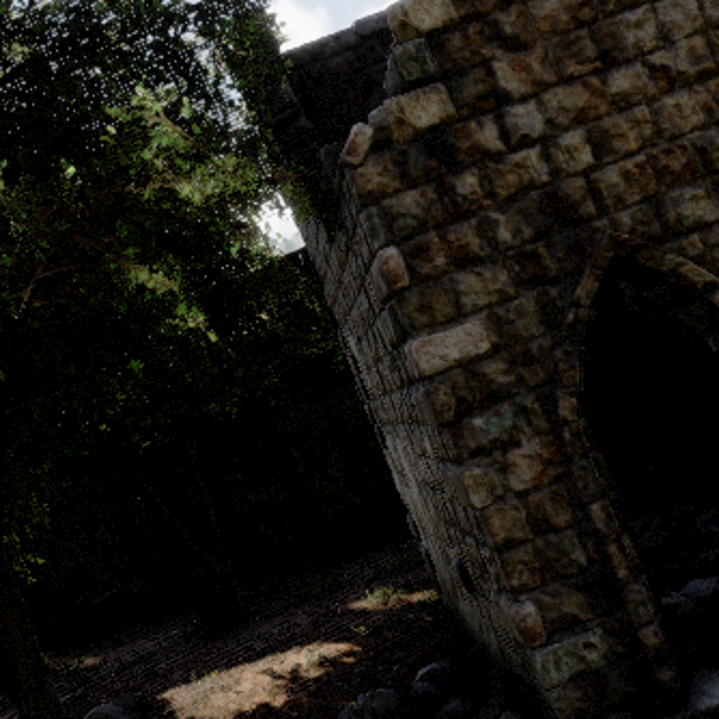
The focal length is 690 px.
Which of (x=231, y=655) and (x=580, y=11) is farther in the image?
(x=231, y=655)

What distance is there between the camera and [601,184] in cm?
658

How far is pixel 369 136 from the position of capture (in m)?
6.40

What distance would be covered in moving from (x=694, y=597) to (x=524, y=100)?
528 cm

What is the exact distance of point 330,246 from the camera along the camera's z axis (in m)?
9.27

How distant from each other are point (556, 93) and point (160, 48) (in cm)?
445

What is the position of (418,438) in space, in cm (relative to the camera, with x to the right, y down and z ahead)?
(65, 93, 795)

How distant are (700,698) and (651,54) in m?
5.77

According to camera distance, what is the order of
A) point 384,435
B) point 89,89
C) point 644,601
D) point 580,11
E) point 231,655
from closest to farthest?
point 644,601, point 580,11, point 89,89, point 384,435, point 231,655

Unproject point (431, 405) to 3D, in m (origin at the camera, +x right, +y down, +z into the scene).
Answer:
(0.62, 0.43, 6.24)

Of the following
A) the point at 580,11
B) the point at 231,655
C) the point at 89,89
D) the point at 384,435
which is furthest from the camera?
the point at 231,655

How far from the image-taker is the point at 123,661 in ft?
46.5

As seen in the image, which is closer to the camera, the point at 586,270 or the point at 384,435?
the point at 586,270

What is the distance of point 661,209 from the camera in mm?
6603

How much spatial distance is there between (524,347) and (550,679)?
2922mm

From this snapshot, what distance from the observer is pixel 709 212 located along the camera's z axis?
261 inches

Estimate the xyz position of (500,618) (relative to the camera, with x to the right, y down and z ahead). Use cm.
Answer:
(135, 254, 669)

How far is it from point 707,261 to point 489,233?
77.0 inches

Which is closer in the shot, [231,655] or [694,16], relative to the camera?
[694,16]

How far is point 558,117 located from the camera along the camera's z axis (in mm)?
6610

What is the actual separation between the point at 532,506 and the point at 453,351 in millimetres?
1547

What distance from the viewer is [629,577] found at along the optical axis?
6208 mm

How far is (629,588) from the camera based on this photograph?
617cm
